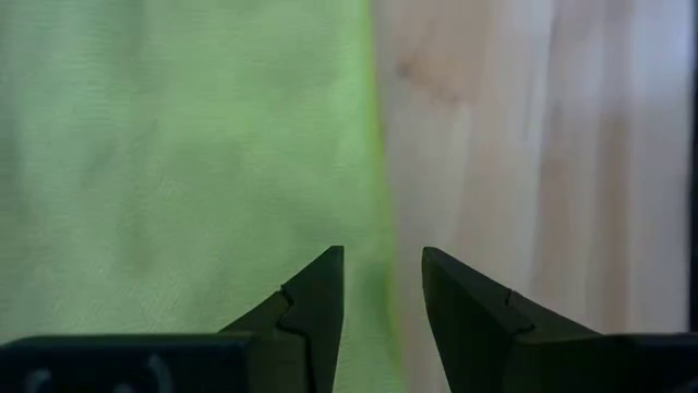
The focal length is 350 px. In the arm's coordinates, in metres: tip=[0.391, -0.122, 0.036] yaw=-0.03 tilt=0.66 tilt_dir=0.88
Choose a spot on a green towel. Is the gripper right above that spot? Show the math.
Green towel: pixel (192, 159)
Going straight down, the gripper lands at: (350, 260)
Offset right in the image ≈ -0.056 m
Offset up in the image ≈ 0.032 m
Image right, in the arm's axes = (cos(yaw), sin(yaw)) = (cos(-0.03), sin(-0.03)) = (1.000, -0.030)
Image up, in the arm's axes = (-sin(yaw), cos(yaw)) = (0.030, 1.000)
Move = offset right * image right + offset up * image up = -0.056 * (1.000, -0.030) + 0.032 * (0.030, 1.000) = (-0.055, 0.034) m
Goal = tip + move = (0.391, -0.122) + (-0.055, 0.034) = (0.336, -0.088) m
Length of the move = sqrt((-0.055)^2 + 0.034^2) = 0.065 m
Lined up (within 0.02 m)? 0.065 >= 0.02, so no
